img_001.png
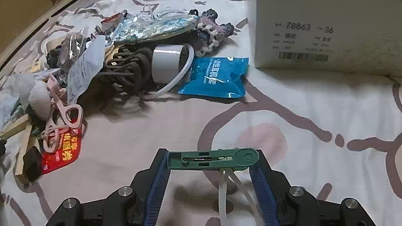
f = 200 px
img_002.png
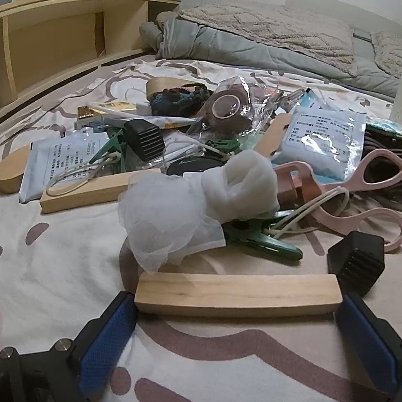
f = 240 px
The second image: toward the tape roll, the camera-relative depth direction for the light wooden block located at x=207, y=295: farther
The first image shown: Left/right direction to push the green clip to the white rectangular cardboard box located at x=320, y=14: right.
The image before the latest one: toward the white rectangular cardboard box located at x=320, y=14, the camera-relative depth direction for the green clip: farther
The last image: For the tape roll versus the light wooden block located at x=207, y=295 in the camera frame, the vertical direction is up.
